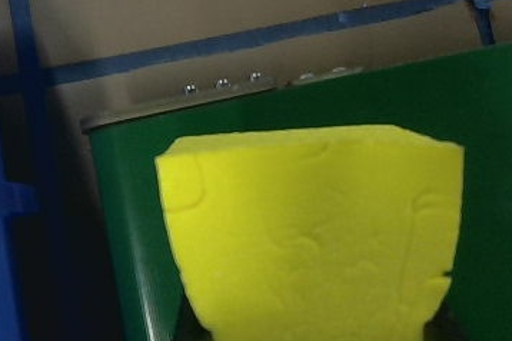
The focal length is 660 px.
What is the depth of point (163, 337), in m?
0.249
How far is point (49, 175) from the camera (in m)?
0.328
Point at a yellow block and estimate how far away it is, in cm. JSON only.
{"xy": [315, 235], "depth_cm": 13.3}
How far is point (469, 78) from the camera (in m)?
0.282
